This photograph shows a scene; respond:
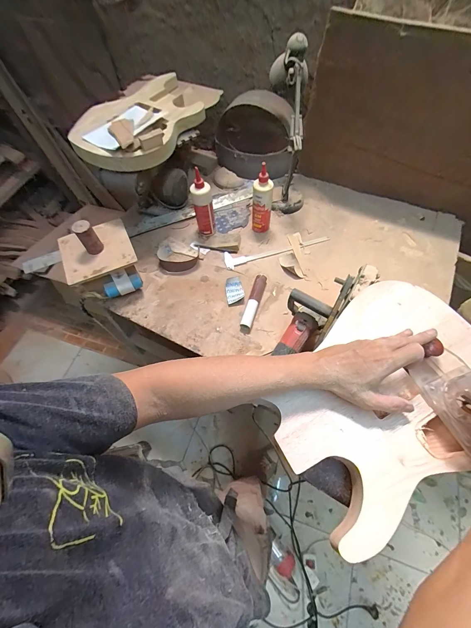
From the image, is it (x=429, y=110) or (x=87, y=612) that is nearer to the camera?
(x=87, y=612)

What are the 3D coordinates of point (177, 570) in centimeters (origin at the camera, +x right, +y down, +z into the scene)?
(-6.2, 27.5, 28.8)

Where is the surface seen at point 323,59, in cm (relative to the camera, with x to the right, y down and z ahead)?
(25.8, -74.8, 78.6)

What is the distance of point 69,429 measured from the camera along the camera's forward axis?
0.825 ft

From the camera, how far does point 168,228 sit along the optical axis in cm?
101.1

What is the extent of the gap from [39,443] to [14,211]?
5.758 ft

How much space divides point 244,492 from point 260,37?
1462 millimetres

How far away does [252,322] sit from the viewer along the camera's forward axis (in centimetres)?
80.7

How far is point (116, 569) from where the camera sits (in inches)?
8.65

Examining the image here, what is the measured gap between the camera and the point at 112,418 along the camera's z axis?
28.1 centimetres

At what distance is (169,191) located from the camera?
37.69 inches

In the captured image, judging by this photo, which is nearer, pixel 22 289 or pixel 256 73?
pixel 256 73

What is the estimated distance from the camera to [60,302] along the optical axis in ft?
5.087

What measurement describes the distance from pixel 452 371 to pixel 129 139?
0.857 metres

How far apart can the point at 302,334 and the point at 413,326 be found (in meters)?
0.275

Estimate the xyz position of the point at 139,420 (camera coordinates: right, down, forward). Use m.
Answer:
(-0.112, 0.124, 0.313)

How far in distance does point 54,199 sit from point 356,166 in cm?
158.7

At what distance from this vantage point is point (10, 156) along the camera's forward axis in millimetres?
1233

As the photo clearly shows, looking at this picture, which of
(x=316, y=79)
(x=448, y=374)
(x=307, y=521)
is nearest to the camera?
(x=448, y=374)

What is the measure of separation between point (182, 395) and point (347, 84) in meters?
1.007

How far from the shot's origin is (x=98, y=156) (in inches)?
27.52

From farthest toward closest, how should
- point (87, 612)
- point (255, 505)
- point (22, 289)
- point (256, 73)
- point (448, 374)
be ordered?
point (22, 289) → point (256, 73) → point (255, 505) → point (448, 374) → point (87, 612)

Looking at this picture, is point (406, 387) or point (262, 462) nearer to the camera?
point (406, 387)
